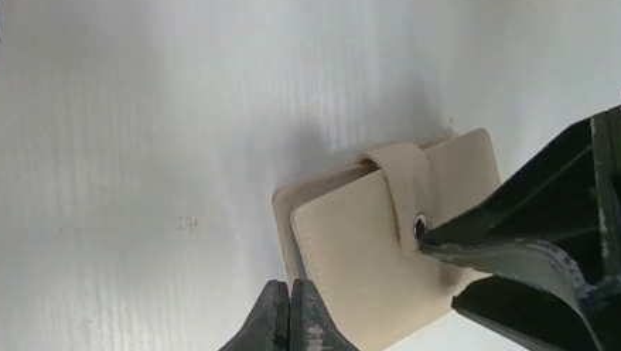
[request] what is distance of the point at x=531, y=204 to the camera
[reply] 20.7 cm.
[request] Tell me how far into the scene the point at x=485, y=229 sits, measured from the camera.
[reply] It's 21.4 cm away.
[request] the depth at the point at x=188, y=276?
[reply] About 21.4 cm from the camera.
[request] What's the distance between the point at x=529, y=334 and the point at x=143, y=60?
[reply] They're about 15.9 cm apart.
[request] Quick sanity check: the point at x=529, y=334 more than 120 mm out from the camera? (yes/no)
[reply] Yes
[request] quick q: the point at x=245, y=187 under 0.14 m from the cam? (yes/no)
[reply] No
